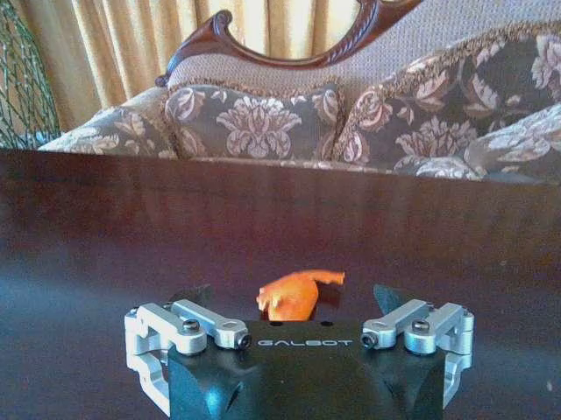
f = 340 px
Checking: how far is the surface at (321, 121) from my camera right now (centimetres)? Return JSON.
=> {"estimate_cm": 129.6}
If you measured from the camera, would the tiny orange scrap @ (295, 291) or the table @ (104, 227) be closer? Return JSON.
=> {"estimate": "tiny orange scrap"}
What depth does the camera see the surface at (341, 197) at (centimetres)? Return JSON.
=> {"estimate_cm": 33.9}
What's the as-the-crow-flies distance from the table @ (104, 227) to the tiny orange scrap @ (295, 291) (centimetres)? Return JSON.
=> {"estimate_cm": 19.3}
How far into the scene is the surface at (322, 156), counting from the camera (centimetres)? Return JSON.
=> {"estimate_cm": 131.8}
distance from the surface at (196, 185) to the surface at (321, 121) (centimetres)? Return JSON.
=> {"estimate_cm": 101.4}
